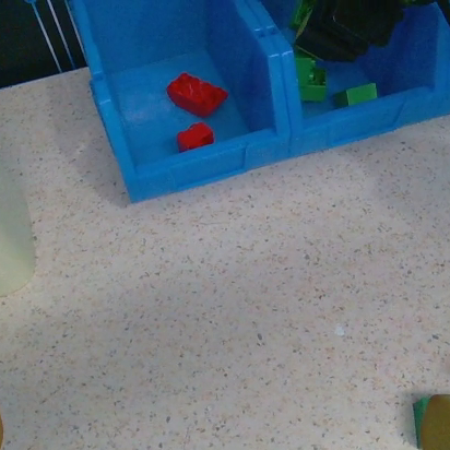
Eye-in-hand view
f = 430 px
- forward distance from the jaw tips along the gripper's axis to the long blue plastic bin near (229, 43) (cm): 41
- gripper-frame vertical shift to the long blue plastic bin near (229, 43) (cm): 8 up
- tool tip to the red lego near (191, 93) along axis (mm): 424
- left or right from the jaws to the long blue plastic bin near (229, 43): right
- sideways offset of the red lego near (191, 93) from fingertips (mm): 20 left
